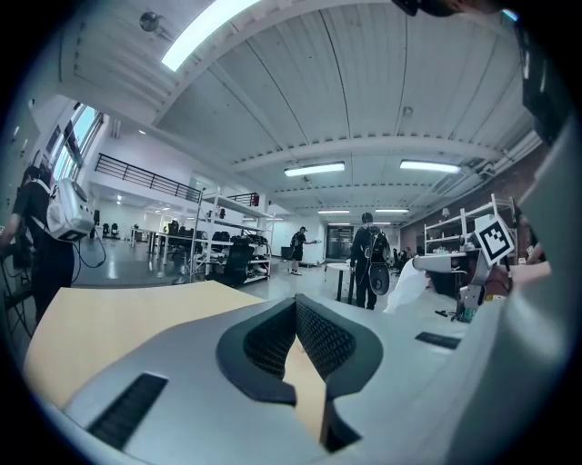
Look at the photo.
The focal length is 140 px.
The range from the camera to point (341, 169) is two hundred nineteen centimetres.
The tissue seen at (407, 282) has a depth from the camera of twenty-one centimetres.
Measured from the camera, the closer of point (267, 149) and point (389, 120) is point (389, 120).
Between point (175, 304) and point (397, 261), the one lying at greater depth is point (397, 261).
The distance from the camera to point (220, 216) is two hundred forty-one centimetres.
The straight-line distance between the tissue seen at (407, 282) and point (389, 120) is two hundred twenty-seven centimetres.
